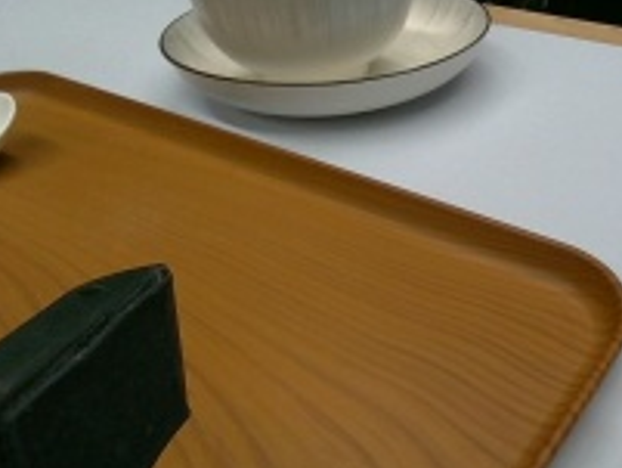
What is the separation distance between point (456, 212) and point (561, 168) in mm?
73

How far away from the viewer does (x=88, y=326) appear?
0.07 metres

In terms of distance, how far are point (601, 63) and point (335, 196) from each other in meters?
0.20

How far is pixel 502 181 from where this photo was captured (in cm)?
28.6

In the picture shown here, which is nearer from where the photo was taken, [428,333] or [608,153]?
[428,333]

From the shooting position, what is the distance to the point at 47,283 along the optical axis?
26.4 centimetres

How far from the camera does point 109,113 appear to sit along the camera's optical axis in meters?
0.37

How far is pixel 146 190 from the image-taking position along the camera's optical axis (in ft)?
1.01

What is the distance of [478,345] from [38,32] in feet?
1.39

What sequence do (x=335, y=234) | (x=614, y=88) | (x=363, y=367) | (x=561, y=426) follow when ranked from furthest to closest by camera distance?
(x=614, y=88) > (x=335, y=234) > (x=363, y=367) > (x=561, y=426)

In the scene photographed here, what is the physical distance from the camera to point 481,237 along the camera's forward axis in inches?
9.53

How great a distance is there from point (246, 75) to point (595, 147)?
191 mm

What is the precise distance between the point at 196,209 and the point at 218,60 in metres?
0.14

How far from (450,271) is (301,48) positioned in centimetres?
16.0

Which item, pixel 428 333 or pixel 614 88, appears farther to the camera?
pixel 614 88

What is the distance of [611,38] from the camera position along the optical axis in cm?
43.8

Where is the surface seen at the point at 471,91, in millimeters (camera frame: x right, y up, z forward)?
(88, 78, 361)

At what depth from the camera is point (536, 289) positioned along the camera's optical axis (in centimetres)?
22.4

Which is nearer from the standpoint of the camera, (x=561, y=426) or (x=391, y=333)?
(x=561, y=426)

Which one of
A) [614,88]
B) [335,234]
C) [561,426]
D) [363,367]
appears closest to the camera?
[561,426]

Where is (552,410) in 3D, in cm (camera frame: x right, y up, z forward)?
(6.9, -5.1, 18.3)

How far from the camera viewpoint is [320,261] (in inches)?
9.97

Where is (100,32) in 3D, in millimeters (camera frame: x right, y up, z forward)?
(-140, 137, 503)
